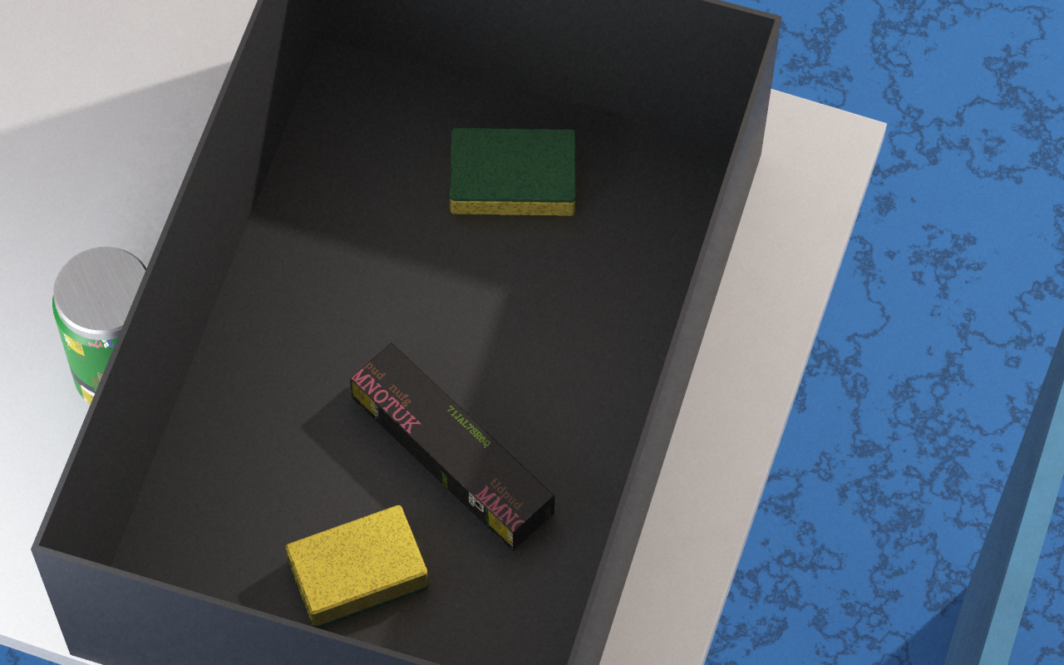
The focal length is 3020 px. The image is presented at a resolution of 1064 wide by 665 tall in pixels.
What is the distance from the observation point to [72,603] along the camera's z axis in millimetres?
2264

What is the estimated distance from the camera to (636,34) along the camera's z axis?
2.47 meters

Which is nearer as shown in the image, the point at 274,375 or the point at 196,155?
the point at 196,155

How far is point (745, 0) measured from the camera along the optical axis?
3765 mm

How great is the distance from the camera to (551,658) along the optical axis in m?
2.38

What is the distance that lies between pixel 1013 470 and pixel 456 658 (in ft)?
2.73

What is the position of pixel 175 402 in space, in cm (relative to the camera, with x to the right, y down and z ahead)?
(-29.2, 5.7, 247.5)

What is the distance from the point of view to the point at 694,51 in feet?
8.09

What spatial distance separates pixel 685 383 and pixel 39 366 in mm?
532

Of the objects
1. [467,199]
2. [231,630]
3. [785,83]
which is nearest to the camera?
[231,630]

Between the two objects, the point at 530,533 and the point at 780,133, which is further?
the point at 780,133

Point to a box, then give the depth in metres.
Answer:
[452, 446], 2.417 metres

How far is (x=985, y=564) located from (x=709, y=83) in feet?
2.27

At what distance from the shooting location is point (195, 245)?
2.40 metres

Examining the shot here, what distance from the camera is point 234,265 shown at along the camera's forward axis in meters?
2.53

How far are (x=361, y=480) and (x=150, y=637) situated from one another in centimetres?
25.0

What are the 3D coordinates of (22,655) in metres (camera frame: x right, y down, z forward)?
(-0.569, 0.361, 3.376)

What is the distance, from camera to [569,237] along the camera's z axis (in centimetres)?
254.6
